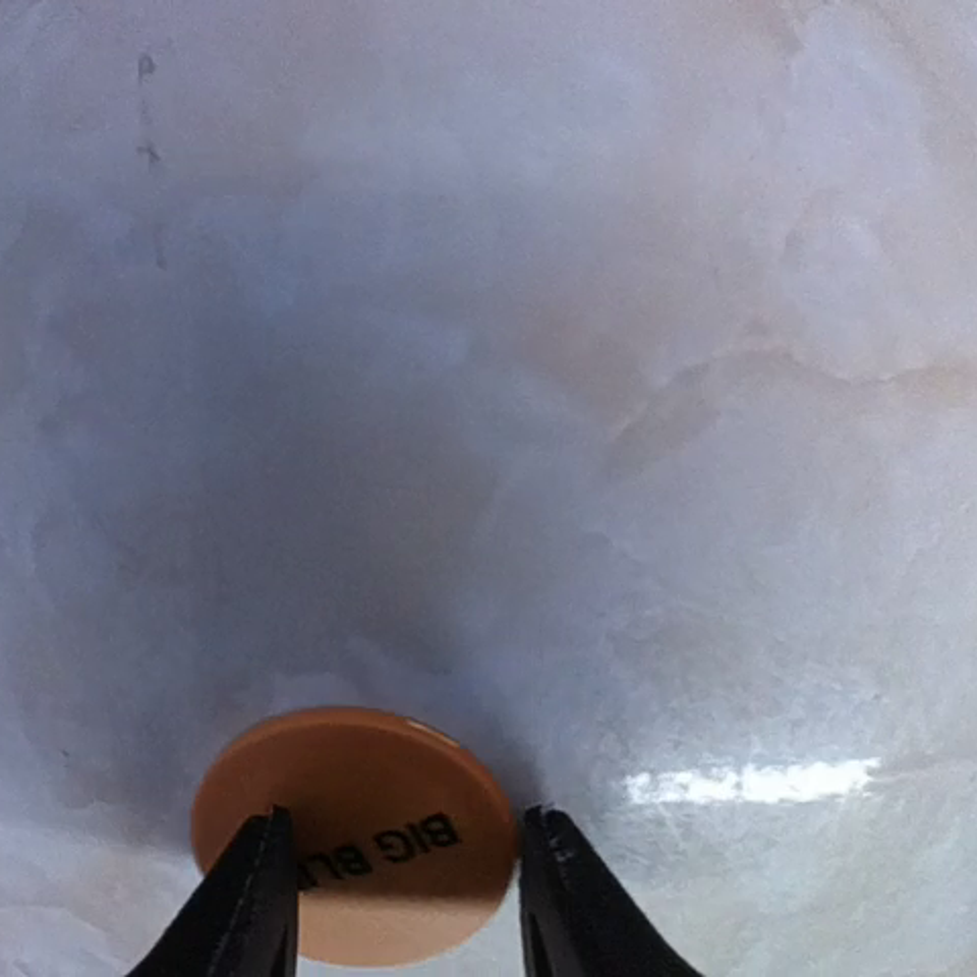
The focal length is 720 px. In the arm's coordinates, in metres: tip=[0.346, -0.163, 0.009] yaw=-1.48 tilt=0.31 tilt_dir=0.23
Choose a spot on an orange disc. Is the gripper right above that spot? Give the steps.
Orange disc: at (406, 825)
Going straight down, the gripper lands at: (405, 845)
Gap right in the picture: about -0.001 m
Gap up in the picture: about 0.005 m
Picture right, in the arm's axes = (cos(yaw), sin(yaw)) = (cos(-1.48), sin(-1.48)) = (0.091, -0.996)
Picture up, in the arm's axes = (-sin(yaw), cos(yaw)) = (0.996, 0.091)
Move = gap right * picture right + gap up * picture up = -0.001 * (0.091, -0.996) + 0.005 * (0.996, 0.091) = (0.005, 0.001) m
Goal = tip + move = (0.346, -0.163) + (0.005, 0.001) = (0.351, -0.162) m
Length of the move = sqrt(0.005^2 + 0.001^2) = 0.005 m
Lined up (within 0.02 m)? 0.005 < 0.02, so yes
